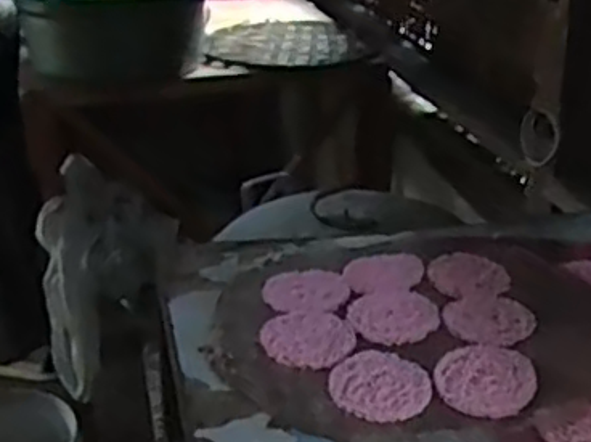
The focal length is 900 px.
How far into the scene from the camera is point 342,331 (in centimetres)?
77.2

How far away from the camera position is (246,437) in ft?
2.151

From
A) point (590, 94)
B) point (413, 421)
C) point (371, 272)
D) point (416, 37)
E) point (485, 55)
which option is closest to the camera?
point (413, 421)

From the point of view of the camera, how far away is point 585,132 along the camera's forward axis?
1335mm

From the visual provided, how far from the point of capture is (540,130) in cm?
137.2

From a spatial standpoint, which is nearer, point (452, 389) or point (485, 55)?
point (452, 389)

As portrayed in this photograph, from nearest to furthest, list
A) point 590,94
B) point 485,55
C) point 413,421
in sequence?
point 413,421 < point 590,94 < point 485,55

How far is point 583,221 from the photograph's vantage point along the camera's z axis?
1026 mm

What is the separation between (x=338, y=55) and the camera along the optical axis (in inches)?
73.49

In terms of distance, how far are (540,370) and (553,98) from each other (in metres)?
0.723

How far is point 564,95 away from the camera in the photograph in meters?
1.319

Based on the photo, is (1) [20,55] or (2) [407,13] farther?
(2) [407,13]

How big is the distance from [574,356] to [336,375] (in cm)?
19.6

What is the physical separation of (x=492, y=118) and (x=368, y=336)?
1078 mm

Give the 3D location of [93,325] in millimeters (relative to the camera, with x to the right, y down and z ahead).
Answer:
(-422, 219, 1887)

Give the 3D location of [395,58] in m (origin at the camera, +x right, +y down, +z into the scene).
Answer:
(0.217, -0.349, 1.950)

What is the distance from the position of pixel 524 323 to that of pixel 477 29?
1.104 metres

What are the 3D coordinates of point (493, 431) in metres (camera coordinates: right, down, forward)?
(0.150, 0.159, 0.668)

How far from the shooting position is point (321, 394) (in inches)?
27.85

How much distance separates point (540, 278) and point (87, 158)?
1259 mm

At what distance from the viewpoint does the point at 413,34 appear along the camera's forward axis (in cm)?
202.5

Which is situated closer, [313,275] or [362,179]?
[313,275]

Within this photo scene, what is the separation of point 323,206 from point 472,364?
621mm
